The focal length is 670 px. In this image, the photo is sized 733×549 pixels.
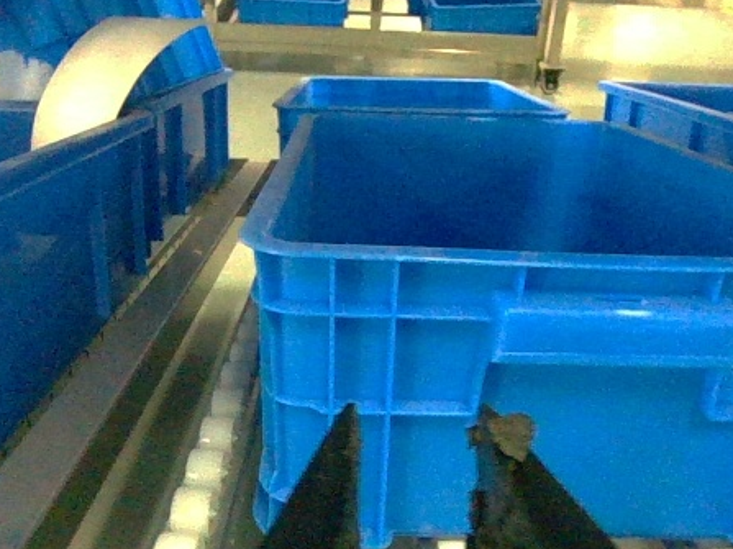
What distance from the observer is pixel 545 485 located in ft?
0.259

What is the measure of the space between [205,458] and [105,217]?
0.804 feet

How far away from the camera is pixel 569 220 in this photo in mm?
696

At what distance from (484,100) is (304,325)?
0.889m

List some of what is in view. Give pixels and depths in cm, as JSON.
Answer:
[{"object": "handled crate", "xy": [561, 317], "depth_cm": 26.7}]

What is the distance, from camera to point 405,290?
27.9 centimetres

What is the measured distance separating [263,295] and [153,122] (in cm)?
41.8

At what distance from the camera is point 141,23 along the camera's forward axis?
0.638m

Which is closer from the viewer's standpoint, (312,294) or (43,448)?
(312,294)

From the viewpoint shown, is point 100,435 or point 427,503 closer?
point 427,503

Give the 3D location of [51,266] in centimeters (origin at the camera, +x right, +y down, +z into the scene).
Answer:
(-21.7, -0.6, 45.4)

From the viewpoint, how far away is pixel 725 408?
0.999 feet

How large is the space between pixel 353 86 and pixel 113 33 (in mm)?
504

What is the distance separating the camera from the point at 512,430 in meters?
0.087

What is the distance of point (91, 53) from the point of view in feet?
2.015

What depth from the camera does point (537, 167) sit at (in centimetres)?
68.3

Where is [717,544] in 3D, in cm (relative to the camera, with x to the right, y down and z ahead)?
(18.8, 14.5, 35.0)

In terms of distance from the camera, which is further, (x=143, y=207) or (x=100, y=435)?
(x=143, y=207)
